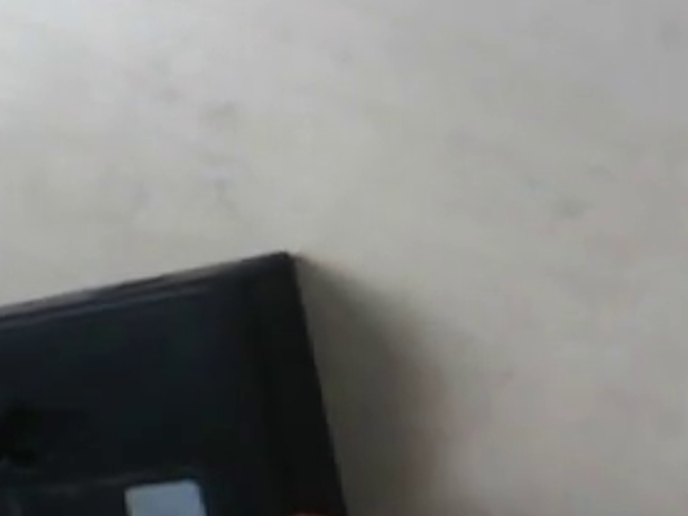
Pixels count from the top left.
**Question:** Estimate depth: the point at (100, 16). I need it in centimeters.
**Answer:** 14.1 centimeters

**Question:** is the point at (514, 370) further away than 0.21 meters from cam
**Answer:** No

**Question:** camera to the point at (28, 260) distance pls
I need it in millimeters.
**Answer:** 149 millimeters

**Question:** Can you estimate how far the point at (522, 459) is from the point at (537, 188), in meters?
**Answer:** 0.029 meters

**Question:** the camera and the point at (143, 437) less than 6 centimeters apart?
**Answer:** No

